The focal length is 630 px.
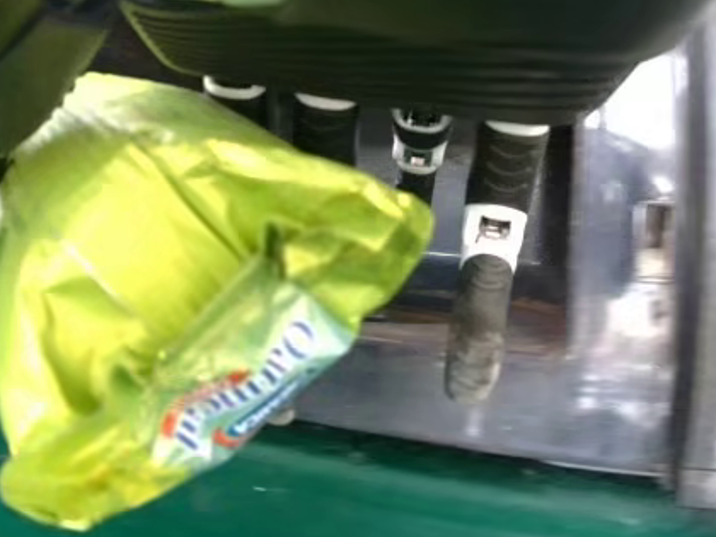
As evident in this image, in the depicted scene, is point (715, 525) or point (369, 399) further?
point (369, 399)

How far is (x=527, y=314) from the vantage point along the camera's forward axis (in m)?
0.209

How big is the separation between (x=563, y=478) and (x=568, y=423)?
0.019 metres

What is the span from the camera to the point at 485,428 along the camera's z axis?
210 millimetres

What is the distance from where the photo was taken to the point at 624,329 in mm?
195

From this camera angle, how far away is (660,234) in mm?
190

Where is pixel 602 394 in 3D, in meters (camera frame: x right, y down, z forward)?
(0.081, 0.043, 0.197)

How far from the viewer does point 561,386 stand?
20.2cm

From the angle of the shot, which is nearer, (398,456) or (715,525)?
(715,525)

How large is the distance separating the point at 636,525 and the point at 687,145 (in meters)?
0.116

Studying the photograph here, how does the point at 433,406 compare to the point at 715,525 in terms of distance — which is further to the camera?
the point at 433,406

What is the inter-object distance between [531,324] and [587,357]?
0.073ft

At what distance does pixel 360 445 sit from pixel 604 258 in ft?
0.356

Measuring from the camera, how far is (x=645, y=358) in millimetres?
192

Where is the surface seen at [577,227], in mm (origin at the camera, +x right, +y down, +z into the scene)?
(74, -13, 203)

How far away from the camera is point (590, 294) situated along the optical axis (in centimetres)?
20.0

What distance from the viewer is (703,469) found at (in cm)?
16.4

